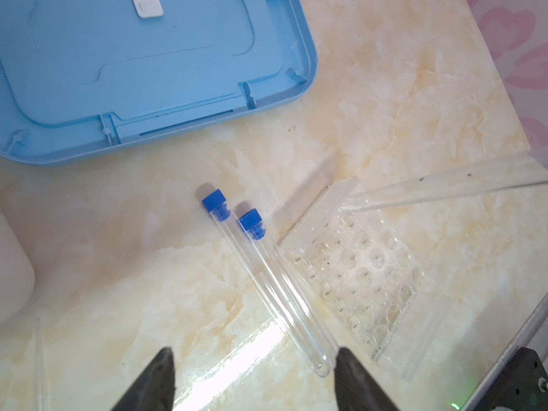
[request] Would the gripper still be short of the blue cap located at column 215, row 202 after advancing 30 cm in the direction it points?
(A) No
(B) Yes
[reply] (A) No
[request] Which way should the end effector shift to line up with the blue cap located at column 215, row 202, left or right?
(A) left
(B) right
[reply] (A) left
